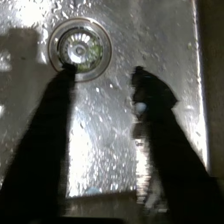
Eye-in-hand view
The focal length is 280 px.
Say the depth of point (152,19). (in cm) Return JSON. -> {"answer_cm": 54.6}
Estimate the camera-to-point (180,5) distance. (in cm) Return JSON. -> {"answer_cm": 55.3}
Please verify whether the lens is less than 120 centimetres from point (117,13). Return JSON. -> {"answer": true}
